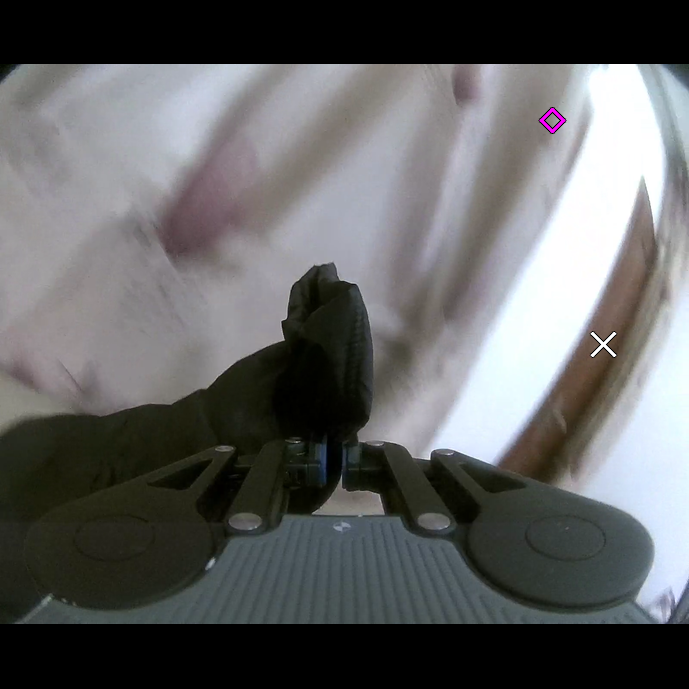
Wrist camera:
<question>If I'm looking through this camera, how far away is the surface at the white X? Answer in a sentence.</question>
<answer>The distance from the camera to the surface at the white X is 867 millimetres.</answer>
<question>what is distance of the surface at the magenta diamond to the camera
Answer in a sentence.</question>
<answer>The range from the camera to the surface at the magenta diamond is 352 millimetres.</answer>
